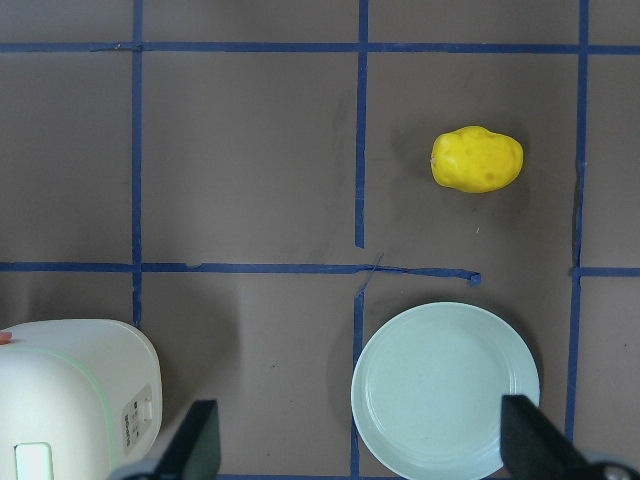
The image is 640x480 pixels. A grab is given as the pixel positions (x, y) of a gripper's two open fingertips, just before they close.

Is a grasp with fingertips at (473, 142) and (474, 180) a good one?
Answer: No

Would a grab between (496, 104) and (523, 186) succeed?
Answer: No

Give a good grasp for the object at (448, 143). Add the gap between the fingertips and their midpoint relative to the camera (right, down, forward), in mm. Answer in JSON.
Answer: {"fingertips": [[472, 202], [475, 119]], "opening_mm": 86, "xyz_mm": [153, -78, 478]}

